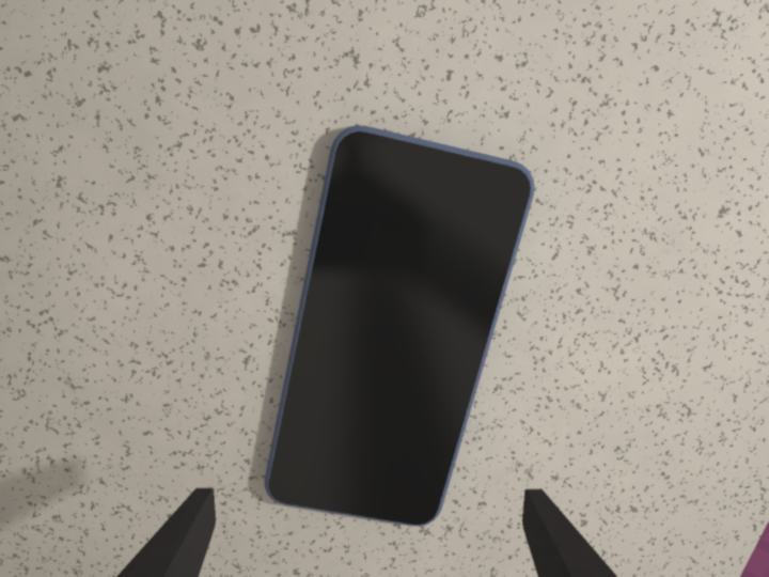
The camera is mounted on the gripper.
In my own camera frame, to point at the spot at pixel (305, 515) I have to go down.
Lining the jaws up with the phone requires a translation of 9 millimeters right and 4 millimeters up.
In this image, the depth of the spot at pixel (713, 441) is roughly 255 millimeters.
